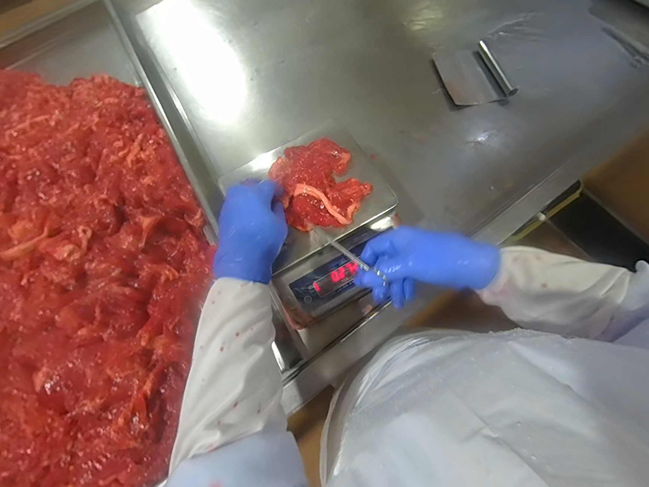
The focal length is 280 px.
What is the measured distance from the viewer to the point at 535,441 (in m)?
0.14

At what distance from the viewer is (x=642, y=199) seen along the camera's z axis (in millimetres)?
1477

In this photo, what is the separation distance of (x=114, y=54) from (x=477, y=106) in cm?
86.9

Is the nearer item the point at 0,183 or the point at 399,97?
the point at 0,183

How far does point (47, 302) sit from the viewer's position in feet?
1.44

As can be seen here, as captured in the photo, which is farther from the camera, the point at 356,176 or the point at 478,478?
the point at 356,176

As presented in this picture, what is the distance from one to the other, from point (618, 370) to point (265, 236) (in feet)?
1.01

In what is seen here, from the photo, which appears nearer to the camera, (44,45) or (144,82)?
(144,82)

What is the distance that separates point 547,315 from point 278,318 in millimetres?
371

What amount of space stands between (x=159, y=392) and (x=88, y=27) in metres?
0.86

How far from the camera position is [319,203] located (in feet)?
1.29

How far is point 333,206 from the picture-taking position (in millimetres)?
392

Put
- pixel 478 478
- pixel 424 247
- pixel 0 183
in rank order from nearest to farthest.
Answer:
pixel 478 478
pixel 424 247
pixel 0 183

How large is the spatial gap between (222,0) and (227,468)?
3.268ft

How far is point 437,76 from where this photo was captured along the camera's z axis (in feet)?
2.10

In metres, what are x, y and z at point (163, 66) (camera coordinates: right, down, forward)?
(-0.382, -0.422, 0.675)

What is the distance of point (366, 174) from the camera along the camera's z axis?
43.1 centimetres

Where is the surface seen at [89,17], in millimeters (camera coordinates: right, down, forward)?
(-569, -547, 684)

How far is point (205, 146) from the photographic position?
61.4 cm

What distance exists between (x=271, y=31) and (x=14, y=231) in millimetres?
684

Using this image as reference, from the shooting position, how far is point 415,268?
0.30 meters

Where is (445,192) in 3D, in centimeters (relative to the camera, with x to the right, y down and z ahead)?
(23.7, -9.9, 55.4)

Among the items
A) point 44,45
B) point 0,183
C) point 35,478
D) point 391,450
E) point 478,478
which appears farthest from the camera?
point 44,45
